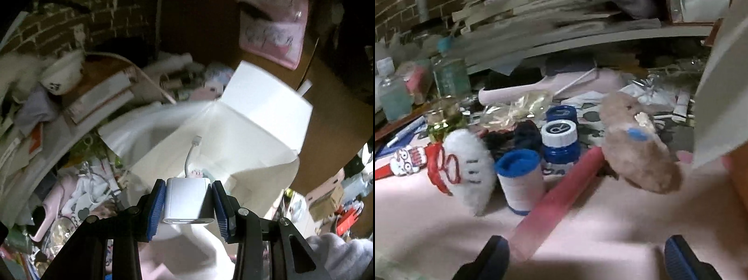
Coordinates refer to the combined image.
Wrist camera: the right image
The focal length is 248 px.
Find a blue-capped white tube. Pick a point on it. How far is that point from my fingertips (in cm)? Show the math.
Where the fingertips would meet: at (590, 239), depth ≈ 12.9 cm
Blue-capped white tube: at (521, 181), depth ≈ 14.2 cm
Ahead = object depth - fingertip depth = 14.2 - 12.9 = 1.3 cm
Right of the fingertips ≈ -4.0 cm
Down from the fingertips ≈ -3.1 cm
Distance = sqrt(ahead^2 + right^2 + down^2) = sqrt(1.3^2 + (-4.0)^2 + (-3.1)^2) = 5.2 cm
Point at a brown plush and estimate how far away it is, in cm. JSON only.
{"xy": [639, 150], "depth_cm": 14.8}
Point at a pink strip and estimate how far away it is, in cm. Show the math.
Position in the image: (555, 199)
Edges: (544, 195), (567, 214)
Size in pixels = sqrt((567 - 544)^2 + (214 - 195)^2) = 30 px
Physical size ≈ 1.8 cm
Depth = focal length * physical size / size in pixels = 248 * 1.8 / 30 = 14.9 cm
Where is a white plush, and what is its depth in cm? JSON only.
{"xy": [468, 166], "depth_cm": 14.2}
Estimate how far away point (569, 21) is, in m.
0.304
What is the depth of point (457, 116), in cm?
23.5
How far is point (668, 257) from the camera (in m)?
0.108
